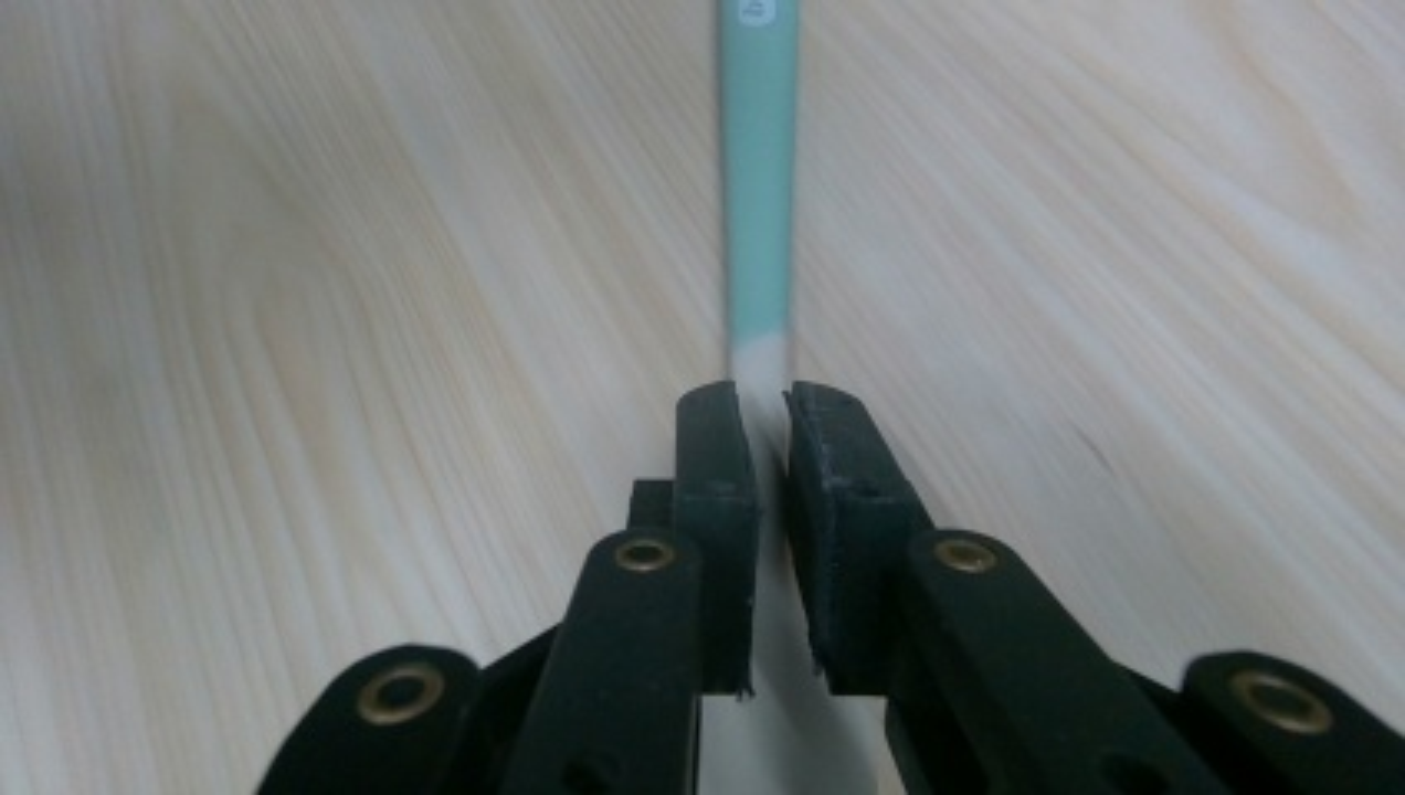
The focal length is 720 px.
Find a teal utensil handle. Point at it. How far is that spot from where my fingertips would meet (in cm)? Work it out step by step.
Where the fingertips would meet: at (758, 439), depth ≈ 11.2 cm
Teal utensil handle: at (763, 299), depth ≈ 12.1 cm
Ahead = object depth − fingertip depth = 12.1 − 11.2 = 0.9 cm
Right of the fingertips ≈ 0.2 cm
Down from the fingertips ≈ -2.3 cm
Straight-line distance = √(ahead² + right² + down²) = √(0.9² + 0.2² + (-2.3)²) = 2.5 cm
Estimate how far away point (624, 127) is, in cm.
13.7
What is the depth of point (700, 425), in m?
0.085
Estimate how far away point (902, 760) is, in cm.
7.1
